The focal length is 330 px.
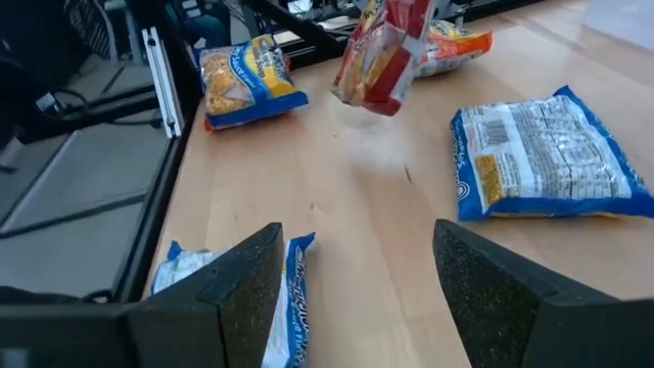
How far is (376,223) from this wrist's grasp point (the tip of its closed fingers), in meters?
0.150

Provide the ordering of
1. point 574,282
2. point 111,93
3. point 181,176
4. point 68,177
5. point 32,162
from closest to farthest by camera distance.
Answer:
point 574,282 → point 181,176 → point 111,93 → point 68,177 → point 32,162

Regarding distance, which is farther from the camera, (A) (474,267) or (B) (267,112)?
(B) (267,112)

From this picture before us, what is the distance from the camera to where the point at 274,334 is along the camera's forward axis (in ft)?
0.579

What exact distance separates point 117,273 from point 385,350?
228 mm

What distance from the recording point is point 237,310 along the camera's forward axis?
0.065m

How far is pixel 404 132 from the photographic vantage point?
33.2 centimetres

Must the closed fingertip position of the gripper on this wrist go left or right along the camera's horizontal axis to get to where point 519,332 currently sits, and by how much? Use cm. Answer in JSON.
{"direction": "right", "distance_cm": 2.9}

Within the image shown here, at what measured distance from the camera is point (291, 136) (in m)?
0.370

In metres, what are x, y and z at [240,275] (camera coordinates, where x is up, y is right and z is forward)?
(-0.019, -0.018, 0.069)

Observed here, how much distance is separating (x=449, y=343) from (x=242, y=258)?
15.3 cm

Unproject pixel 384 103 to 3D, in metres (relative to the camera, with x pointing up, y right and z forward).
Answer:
(0.056, 0.041, 0.231)

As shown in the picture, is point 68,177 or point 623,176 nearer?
point 623,176

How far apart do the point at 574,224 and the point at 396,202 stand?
119 mm

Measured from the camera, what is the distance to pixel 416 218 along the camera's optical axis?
0.822 feet

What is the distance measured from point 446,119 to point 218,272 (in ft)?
1.017

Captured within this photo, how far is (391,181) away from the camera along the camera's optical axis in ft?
0.935

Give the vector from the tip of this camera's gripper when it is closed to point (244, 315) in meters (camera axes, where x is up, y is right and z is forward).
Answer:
(-0.009, -0.027, -0.041)

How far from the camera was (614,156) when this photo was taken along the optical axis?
217mm

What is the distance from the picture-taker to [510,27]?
1.471ft

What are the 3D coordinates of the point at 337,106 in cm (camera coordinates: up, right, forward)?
(9.1, 1.4, 39.5)

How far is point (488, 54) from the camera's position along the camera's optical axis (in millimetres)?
407

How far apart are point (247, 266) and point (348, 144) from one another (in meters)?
0.273

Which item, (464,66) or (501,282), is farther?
(464,66)

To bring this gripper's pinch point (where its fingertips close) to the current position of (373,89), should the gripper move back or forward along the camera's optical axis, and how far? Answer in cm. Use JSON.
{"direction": "forward", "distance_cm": 11.8}

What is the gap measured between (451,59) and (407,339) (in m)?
0.308

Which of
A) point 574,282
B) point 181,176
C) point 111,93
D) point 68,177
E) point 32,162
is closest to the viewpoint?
point 574,282
